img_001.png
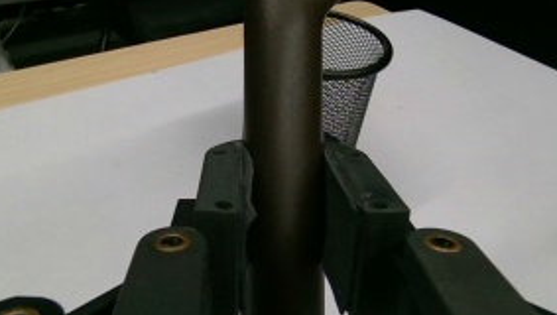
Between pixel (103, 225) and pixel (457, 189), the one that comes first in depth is pixel (103, 225).
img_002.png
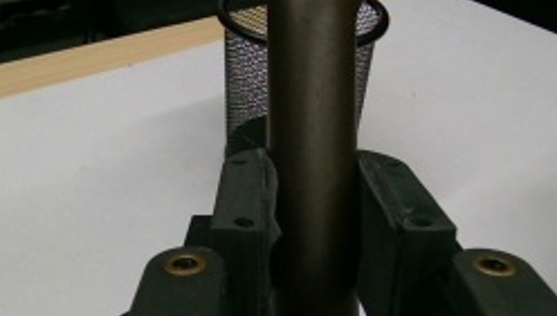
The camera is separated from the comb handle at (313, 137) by 3.4 in.
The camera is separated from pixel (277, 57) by 3.6 in.
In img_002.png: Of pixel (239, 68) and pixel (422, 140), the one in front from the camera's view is pixel (239, 68).
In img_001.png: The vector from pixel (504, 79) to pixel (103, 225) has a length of 17.0 in.
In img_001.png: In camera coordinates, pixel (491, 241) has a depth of 11.4 in.
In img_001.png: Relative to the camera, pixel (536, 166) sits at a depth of 14.2 in.
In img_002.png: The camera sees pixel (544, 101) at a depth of 15.7 in.
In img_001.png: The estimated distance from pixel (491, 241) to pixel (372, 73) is 5.6 in.
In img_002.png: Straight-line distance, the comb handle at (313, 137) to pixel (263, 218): 0.8 in.
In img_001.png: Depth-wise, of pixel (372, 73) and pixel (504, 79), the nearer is pixel (372, 73).
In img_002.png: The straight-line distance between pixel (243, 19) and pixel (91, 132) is 5.3 in.
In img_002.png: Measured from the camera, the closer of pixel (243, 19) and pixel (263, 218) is pixel (263, 218).
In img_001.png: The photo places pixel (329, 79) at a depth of 9.4 in.
